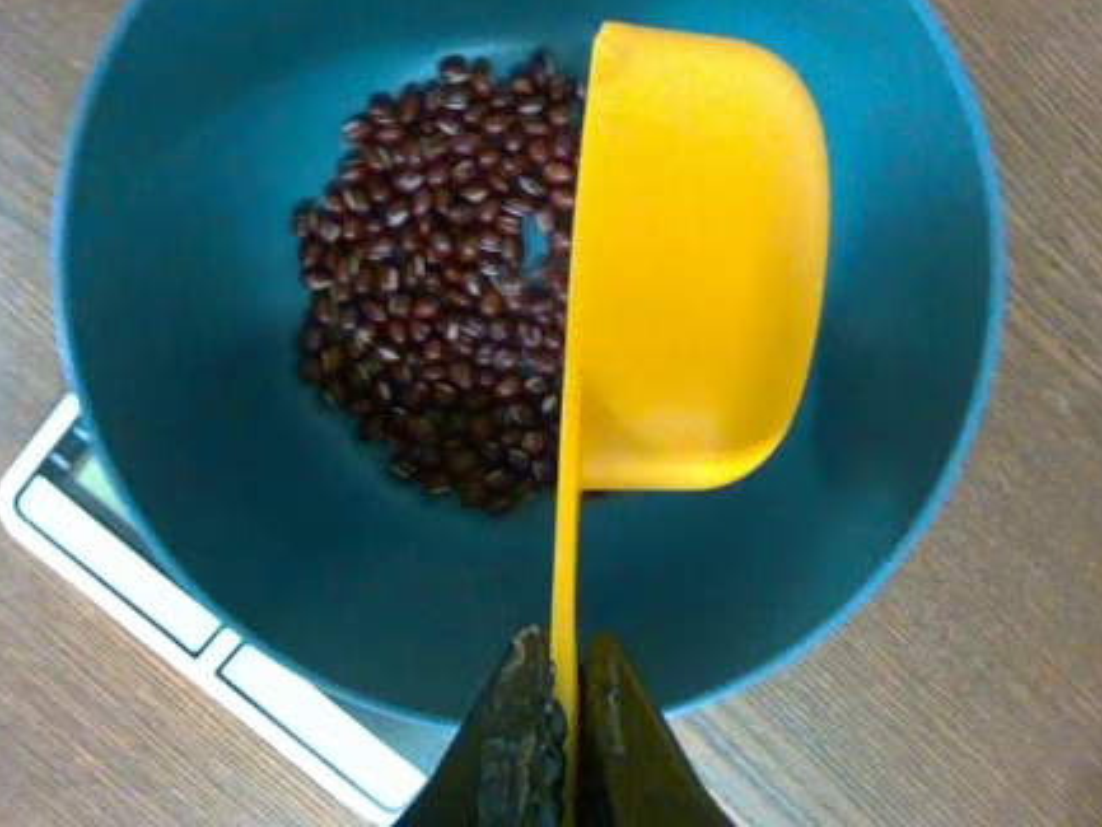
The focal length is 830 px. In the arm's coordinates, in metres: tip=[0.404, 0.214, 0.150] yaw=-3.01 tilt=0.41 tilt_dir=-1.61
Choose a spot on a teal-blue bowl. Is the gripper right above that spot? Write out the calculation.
Teal-blue bowl: at (296, 11)
Spot straight below the gripper: (545, 492)
Gap right in the picture: about -0.053 m
Gap up in the picture: about 0.106 m
Picture right, in the arm's axes = (cos(yaw), sin(yaw)) = (cos(-3.01), sin(-3.01)) = (-0.991, -0.131)
Picture up, in the arm's axes = (-sin(yaw), cos(yaw)) = (0.131, -0.991)
Move = gap right * picture right + gap up * picture up = -0.053 * (-0.991, -0.131) + 0.106 * (0.131, -0.991) = (0.066, -0.098) m
Target = tip + move = (0.404, 0.214) + (0.066, -0.098) = (0.470, 0.116) m
Length of the move = sqrt(0.066^2 + (-0.098)^2) = 0.118 m
Lined up (within 0.02 m)? 0.118 >= 0.02, so no
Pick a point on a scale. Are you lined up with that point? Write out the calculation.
Scale: at (365, 751)
Spot straight below the gripper: (545, 492)
Gap right in the picture: about -0.051 m
Gap up in the picture: about -0.080 m
Picture right, in the arm's axes = (cos(yaw), sin(yaw)) = (cos(-3.01), sin(-3.01)) = (-0.991, -0.131)
Picture up, in the arm's axes = (-sin(yaw), cos(yaw)) = (0.131, -0.991)
Move = gap right * picture right + gap up * picture up = -0.051 * (-0.991, -0.131) + (-0.080) * (0.131, -0.991) = (0.040, 0.086) m
Target = tip + move = (0.404, 0.214) + (0.040, 0.086) = (0.444, 0.300) m
Length of the move = sqrt(0.040^2 + 0.086^2) = 0.095 m
Lined up (within 0.02 m)? 0.095 >= 0.02, so no
